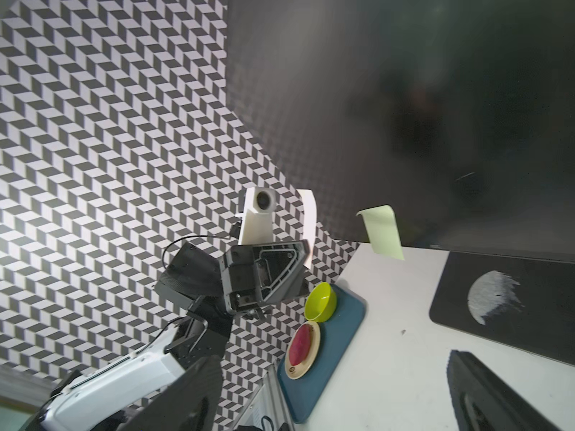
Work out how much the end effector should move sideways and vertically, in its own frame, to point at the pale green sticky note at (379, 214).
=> 8.6 cm to the right, 4.2 cm down
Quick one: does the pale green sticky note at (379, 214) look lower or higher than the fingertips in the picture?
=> higher
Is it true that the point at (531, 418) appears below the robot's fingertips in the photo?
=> yes
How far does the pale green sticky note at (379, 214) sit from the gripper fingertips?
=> about 24.1 cm
